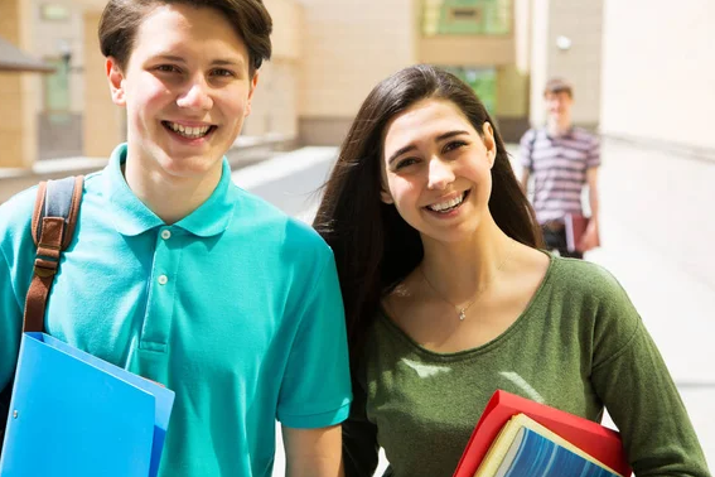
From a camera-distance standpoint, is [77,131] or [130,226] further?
[77,131]

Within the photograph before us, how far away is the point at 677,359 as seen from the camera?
22.5 feet

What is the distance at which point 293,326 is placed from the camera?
197 cm

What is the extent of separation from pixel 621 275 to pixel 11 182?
9.60m

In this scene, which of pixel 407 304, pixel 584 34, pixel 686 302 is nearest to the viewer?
pixel 407 304

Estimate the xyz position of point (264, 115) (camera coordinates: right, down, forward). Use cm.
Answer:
(-311, -409, 3021)

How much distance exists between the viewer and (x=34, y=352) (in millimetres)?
1785

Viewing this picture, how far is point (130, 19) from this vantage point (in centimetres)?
191

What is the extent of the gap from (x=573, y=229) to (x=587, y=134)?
1.05m

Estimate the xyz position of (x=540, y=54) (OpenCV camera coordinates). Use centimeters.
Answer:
(618, -620, 3065)

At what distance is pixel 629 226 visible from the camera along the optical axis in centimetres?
1408

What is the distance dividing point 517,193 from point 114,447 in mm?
1292

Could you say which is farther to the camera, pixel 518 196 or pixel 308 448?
pixel 518 196

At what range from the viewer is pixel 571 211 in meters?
7.66

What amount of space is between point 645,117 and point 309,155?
1670 centimetres

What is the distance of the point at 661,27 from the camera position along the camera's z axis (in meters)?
12.3

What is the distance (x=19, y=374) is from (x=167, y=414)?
13.9 inches

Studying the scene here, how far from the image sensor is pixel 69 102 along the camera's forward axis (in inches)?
1674

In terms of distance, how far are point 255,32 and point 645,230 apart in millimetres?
11742

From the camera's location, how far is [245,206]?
204cm

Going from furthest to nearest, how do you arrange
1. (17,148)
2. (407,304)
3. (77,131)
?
(77,131) > (17,148) > (407,304)

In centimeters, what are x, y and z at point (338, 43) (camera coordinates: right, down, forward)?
(-71, -731, 3402)
